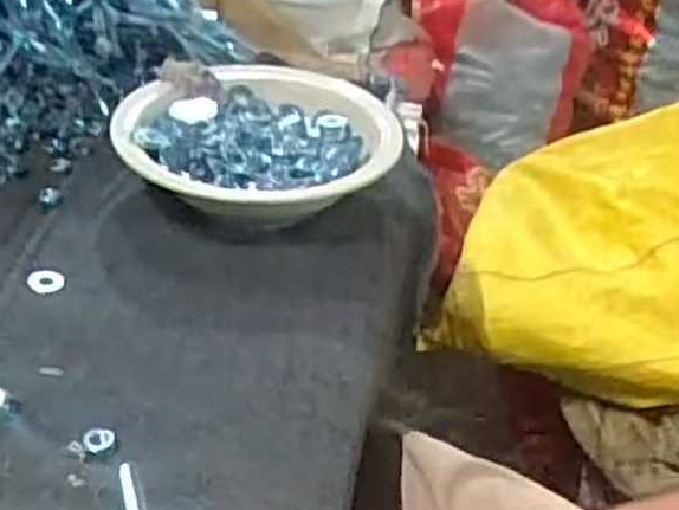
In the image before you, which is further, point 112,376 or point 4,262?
point 4,262

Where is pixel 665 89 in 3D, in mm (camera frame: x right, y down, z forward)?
(561, -286, 1668)

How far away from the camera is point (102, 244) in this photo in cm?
52.5

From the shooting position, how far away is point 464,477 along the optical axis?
0.503m

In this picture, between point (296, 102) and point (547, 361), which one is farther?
point (547, 361)

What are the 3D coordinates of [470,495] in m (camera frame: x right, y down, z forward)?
(0.068, 0.126, 0.495)

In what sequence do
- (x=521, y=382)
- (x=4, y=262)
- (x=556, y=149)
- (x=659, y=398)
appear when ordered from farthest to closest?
(x=556, y=149), (x=521, y=382), (x=659, y=398), (x=4, y=262)

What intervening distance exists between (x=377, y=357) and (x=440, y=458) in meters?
0.070

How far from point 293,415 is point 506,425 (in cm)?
45.2

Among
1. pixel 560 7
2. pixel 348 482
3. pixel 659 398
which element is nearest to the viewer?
pixel 348 482

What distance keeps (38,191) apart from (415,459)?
27.4 cm

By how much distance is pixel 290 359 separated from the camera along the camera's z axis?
0.453m

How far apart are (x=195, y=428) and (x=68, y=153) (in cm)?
27.9

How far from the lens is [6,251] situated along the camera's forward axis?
1.660 ft

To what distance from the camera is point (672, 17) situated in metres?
1.615

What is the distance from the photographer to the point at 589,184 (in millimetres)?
842

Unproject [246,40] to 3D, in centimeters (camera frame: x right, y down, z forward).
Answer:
(-7.1, -16.3, 71.1)

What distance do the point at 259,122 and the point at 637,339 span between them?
315mm

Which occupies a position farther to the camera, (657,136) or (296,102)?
(657,136)

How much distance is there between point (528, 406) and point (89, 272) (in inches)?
18.36

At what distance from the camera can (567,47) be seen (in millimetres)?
1224

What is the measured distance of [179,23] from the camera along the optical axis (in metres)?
0.678

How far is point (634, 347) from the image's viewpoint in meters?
0.689
